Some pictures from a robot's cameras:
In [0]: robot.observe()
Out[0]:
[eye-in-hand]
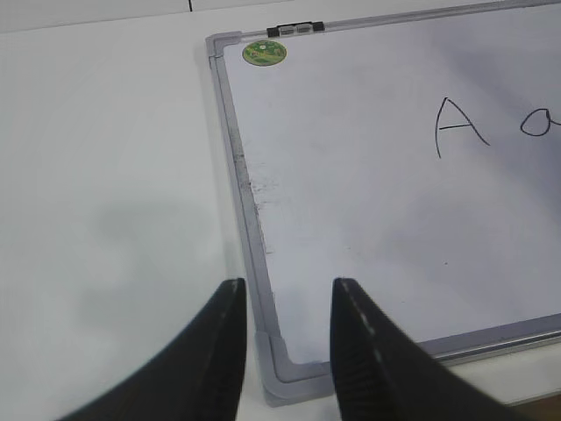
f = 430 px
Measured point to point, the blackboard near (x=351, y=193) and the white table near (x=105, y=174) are 9.2 inches apart.
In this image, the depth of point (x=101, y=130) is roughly 17.8 inches.
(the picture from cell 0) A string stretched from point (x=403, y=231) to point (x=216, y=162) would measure 7.4 inches.
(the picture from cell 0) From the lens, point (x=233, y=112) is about 18.3 inches away.
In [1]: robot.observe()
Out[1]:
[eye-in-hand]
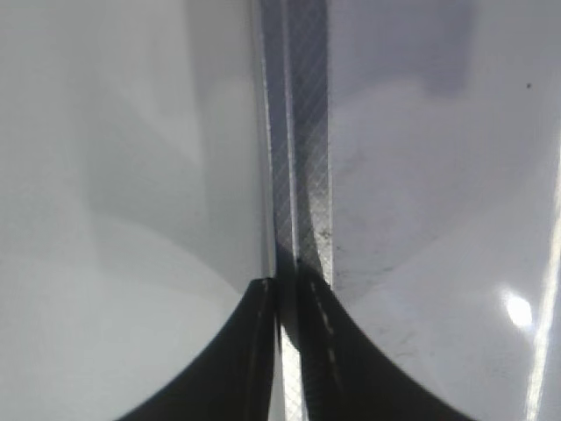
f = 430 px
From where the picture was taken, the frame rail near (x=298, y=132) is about 4.1 inches away.
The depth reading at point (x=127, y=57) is 3.8 inches.
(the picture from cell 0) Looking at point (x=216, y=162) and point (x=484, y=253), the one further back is point (x=216, y=162).
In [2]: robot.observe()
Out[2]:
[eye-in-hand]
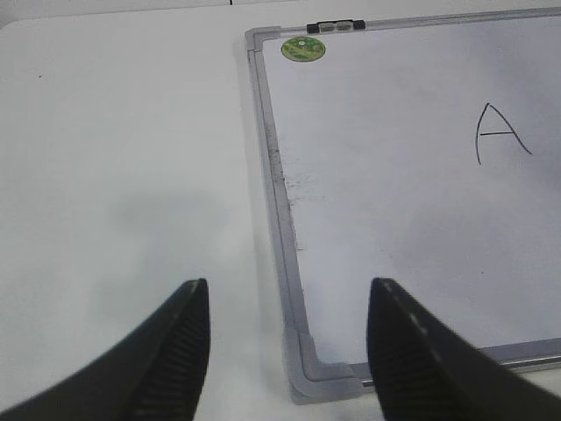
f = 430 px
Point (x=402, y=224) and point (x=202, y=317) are 11.2 inches apart.
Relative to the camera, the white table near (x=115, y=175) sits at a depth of 16.1 inches.
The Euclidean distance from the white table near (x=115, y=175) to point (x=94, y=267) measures 3.9 inches.
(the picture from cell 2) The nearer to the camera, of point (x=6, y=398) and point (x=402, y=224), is point (x=6, y=398).
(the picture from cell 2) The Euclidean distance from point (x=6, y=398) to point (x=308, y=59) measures 17.1 inches.
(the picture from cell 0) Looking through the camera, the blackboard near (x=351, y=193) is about 15.4 inches away.
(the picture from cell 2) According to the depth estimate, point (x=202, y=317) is 4.3 inches from the camera.
